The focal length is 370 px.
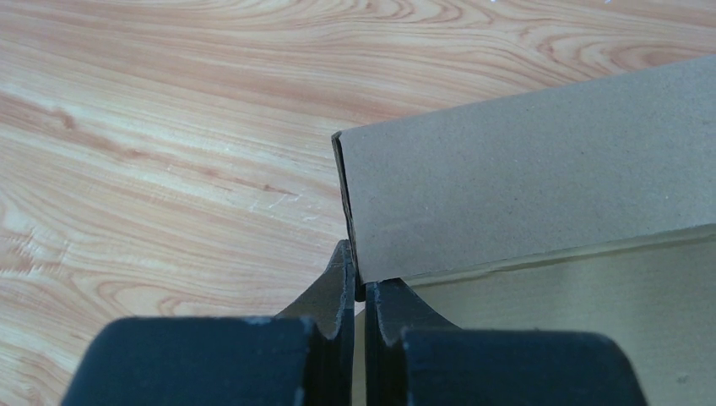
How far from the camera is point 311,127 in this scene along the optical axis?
21.7 cm

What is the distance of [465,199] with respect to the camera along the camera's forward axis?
0.106 m

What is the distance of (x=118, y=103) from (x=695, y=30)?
345 mm

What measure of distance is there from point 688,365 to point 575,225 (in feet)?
0.465

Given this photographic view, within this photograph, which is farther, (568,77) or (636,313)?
(568,77)

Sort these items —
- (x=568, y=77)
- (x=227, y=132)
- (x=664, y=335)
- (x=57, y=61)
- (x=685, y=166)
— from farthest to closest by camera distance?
(x=57, y=61), (x=227, y=132), (x=568, y=77), (x=664, y=335), (x=685, y=166)

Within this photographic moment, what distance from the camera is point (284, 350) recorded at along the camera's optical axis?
0.104ft

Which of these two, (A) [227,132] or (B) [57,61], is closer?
(A) [227,132]

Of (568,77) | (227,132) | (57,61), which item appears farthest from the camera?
(57,61)

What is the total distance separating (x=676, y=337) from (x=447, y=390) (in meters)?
0.214

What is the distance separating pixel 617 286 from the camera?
0.183 m

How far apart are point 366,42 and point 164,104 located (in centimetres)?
13.5

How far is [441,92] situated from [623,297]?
0.144 m

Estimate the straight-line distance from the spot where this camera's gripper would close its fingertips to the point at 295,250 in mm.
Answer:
68

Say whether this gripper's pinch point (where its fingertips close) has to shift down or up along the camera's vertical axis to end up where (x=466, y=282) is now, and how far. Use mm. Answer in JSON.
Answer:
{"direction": "down", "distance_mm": 22}

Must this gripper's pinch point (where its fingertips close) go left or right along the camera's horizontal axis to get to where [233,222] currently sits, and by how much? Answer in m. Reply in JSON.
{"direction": "left", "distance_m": 0.075}

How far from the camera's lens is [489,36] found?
21.2 centimetres

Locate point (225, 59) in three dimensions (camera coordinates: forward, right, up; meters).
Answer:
(0.232, -0.089, 0.094)

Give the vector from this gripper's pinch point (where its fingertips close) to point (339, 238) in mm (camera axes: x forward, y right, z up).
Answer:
(55, -13, 0)

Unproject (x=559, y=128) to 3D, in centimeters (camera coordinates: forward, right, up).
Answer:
(10.8, 5.8, 2.3)

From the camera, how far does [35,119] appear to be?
9.58 inches

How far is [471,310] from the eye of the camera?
0.617ft

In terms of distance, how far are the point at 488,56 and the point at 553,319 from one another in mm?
148

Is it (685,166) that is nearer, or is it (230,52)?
(685,166)

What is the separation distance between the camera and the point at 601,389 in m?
0.030

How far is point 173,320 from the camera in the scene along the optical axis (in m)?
0.034

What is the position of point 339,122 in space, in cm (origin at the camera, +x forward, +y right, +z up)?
(21.5, -1.5, 4.9)
